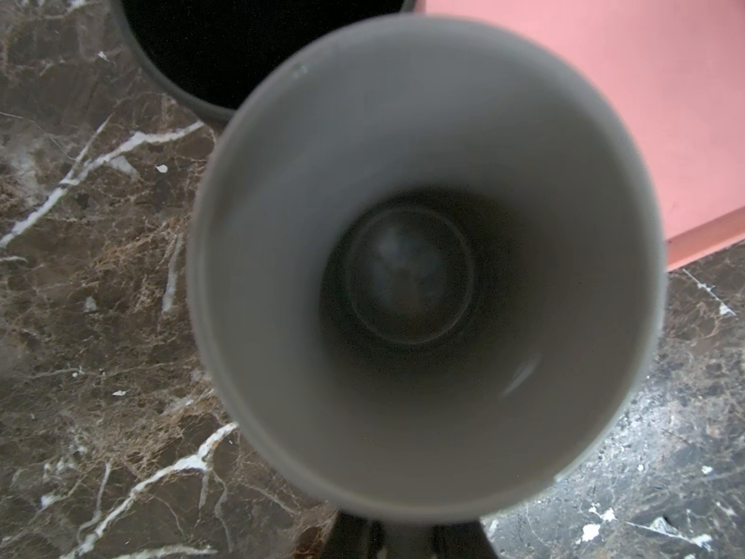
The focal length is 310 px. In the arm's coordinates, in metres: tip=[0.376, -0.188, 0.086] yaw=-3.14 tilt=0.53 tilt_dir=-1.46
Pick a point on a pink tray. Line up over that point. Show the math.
Pink tray: at (705, 74)
Going straight down, the gripper lands at: (402, 460)
Offset right in the image: about 0.155 m
Offset up in the image: about 0.154 m
Image right, in the arm's axes = (cos(yaw), sin(yaw)) = (cos(-3.14), sin(-3.14)) = (-1.000, -0.002)
Image up, in the arm's axes = (-sin(yaw), cos(yaw)) = (0.002, -1.000)
Move = offset right * image right + offset up * image up = 0.155 * (-1.000, -0.002) + 0.154 * (0.002, -1.000) = (-0.155, -0.154) m
Target = tip + move = (0.376, -0.188) + (-0.155, -0.154) = (0.221, -0.342) m
Length of the move = sqrt((-0.155)^2 + (-0.154)^2) = 0.218 m
Lined up before moving (within 0.02 m)? 0.218 >= 0.02, so no
